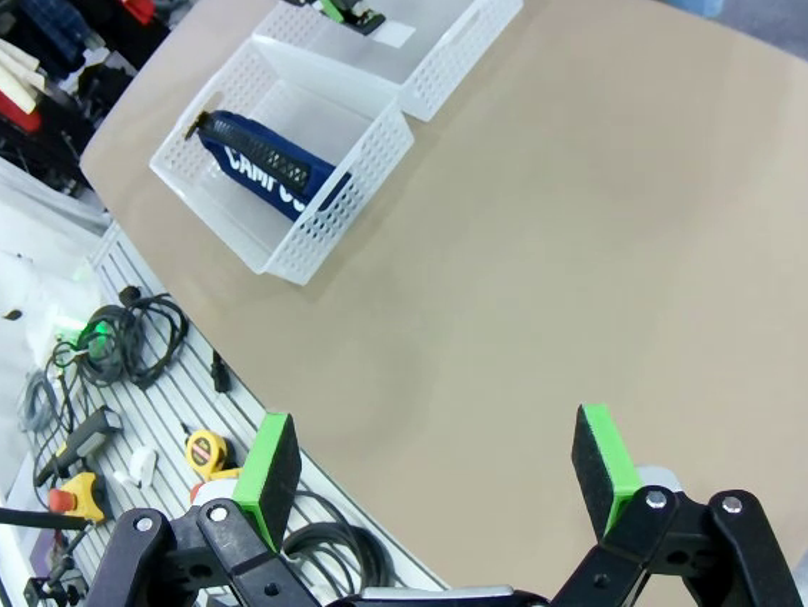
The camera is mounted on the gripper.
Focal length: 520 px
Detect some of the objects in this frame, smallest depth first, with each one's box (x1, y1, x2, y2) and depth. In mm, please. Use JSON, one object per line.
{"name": "navy blue pencil case", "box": [187, 110, 350, 220], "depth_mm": 479}
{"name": "coiled black cable", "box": [283, 491, 393, 598], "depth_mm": 512}
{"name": "white plastic basket", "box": [150, 37, 413, 285], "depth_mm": 593}
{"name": "yellow tape measure", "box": [184, 429, 227, 481], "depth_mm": 621}
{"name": "coiled black cable", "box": [63, 286, 189, 389], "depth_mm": 786}

